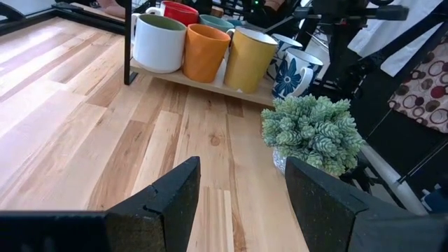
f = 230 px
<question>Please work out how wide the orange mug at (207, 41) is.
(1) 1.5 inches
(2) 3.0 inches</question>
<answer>2</answer>
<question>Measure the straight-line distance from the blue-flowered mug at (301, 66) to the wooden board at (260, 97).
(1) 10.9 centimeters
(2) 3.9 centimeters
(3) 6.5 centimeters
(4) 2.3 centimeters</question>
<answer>1</answer>
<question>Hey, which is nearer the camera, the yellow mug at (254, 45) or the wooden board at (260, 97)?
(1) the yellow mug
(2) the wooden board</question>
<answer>1</answer>
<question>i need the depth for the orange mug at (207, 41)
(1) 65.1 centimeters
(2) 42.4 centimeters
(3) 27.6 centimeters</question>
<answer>2</answer>
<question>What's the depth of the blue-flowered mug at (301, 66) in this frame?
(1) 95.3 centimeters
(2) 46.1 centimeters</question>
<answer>2</answer>
